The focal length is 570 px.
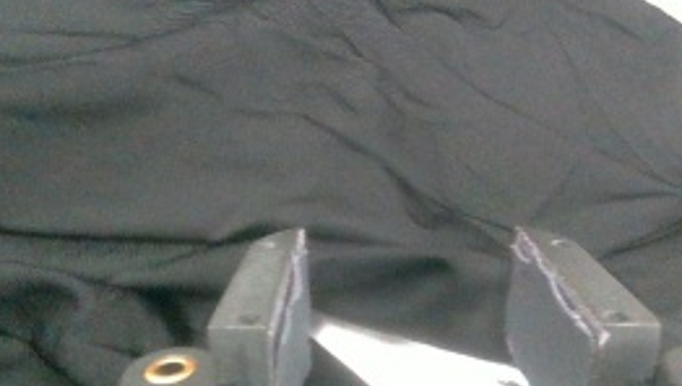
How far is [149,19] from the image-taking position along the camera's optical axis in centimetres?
15.7

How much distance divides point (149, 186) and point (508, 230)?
0.086m

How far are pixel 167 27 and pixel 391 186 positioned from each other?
2.94 inches

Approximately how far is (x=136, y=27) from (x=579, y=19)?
14.2 cm

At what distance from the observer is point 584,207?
153mm

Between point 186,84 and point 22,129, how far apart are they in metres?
0.041

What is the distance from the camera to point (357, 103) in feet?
0.522

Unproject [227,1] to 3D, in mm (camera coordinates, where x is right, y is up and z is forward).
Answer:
(-33, 56, 172)

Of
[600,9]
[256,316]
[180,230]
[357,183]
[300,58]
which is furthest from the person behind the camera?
[600,9]

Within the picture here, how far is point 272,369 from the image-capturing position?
0.222ft

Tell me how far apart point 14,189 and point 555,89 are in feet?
0.489

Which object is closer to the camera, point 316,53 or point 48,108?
point 48,108

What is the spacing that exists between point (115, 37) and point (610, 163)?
140 millimetres

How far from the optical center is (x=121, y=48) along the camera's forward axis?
0.467ft

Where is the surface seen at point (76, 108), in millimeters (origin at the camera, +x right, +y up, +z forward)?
(-57, 18, 125)

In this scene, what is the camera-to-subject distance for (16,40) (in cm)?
13.4

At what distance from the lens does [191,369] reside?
69 millimetres

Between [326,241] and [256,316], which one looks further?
[326,241]

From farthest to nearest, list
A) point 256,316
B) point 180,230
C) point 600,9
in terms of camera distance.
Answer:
point 600,9 → point 180,230 → point 256,316

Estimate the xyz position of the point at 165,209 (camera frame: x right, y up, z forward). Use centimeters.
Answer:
(-3.6, -0.4, 11.5)

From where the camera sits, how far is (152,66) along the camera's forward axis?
0.466 feet

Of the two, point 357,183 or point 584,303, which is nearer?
point 584,303

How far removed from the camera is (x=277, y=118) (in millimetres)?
147
